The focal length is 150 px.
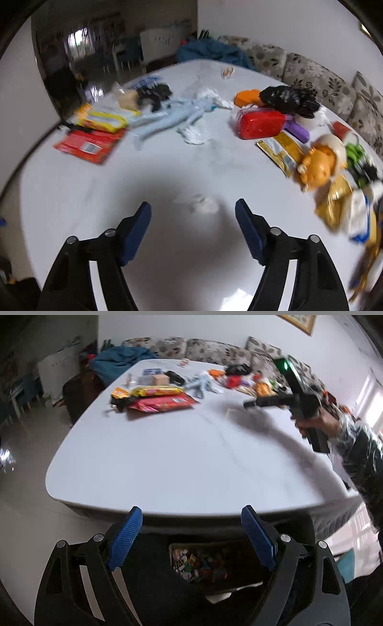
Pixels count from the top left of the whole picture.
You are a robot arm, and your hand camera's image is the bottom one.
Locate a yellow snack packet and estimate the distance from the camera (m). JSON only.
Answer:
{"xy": [158, 391], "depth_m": 0.280}

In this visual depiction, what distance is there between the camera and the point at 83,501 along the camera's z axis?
0.483 feet

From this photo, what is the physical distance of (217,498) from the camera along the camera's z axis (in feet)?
0.59

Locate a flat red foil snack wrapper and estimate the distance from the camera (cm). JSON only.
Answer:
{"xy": [165, 403], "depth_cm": 26.4}

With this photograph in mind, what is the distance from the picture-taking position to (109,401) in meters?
0.29

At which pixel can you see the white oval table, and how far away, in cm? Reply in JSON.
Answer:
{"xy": [167, 463], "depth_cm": 20.1}

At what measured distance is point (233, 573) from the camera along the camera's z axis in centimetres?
59.7

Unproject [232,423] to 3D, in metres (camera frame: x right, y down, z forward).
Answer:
(0.082, -0.097, 0.285)

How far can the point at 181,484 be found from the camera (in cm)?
18.4

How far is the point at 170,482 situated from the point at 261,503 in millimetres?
126

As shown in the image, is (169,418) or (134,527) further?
(169,418)

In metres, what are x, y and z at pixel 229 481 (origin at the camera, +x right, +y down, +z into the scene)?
(0.051, 0.015, 0.197)

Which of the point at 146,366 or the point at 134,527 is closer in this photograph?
the point at 134,527

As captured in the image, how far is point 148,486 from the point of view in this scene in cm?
17.6

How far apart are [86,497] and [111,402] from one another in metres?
0.22

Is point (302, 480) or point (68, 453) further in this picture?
point (302, 480)

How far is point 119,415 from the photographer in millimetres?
257

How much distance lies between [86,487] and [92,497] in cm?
1.9

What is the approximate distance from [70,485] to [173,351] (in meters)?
1.71

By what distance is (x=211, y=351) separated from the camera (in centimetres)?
124.8
